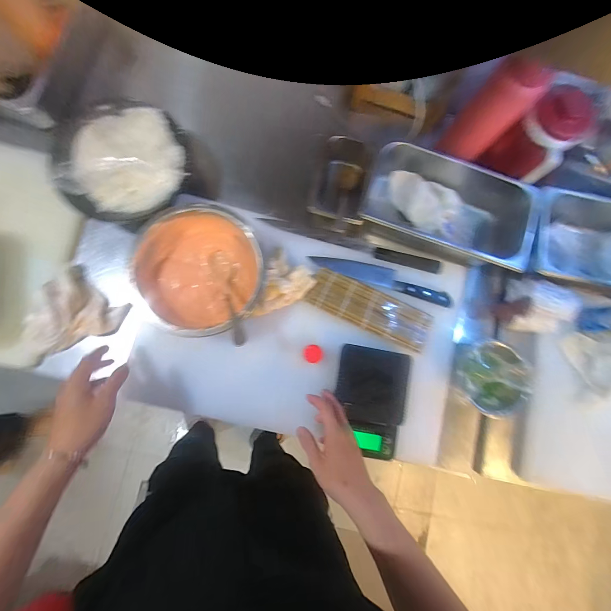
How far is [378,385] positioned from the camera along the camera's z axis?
60.0cm

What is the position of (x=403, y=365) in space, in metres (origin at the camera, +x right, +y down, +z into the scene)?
(0.189, 0.116, 0.589)

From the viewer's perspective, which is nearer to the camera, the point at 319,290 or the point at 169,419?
the point at 319,290

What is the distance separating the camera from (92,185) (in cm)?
56.0

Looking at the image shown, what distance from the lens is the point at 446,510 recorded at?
1.64 m

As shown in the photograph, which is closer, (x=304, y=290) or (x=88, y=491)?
(x=304, y=290)

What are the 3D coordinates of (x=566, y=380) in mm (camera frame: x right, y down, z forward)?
(589, 169, 692)

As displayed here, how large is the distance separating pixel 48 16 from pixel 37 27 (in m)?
0.03

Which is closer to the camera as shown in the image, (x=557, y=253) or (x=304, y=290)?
(x=304, y=290)

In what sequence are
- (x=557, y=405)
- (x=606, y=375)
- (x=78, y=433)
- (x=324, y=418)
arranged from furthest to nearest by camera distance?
(x=557, y=405) → (x=606, y=375) → (x=324, y=418) → (x=78, y=433)

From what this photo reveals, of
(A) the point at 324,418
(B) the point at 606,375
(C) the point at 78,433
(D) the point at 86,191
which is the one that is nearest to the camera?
(C) the point at 78,433

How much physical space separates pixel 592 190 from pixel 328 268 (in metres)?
0.65

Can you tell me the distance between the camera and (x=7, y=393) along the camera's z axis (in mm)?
1596

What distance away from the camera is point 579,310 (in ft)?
2.03

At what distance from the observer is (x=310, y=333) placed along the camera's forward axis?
2.022 ft

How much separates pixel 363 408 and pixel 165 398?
0.38 meters

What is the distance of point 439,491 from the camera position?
5.385 ft

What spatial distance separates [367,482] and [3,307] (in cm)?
72.5

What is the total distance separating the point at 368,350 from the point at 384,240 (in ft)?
0.84

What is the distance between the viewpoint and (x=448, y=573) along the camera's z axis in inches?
64.49

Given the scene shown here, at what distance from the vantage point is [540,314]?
609mm

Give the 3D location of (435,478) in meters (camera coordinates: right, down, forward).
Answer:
(0.697, 0.926, 1.640)

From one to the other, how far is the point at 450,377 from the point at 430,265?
232mm
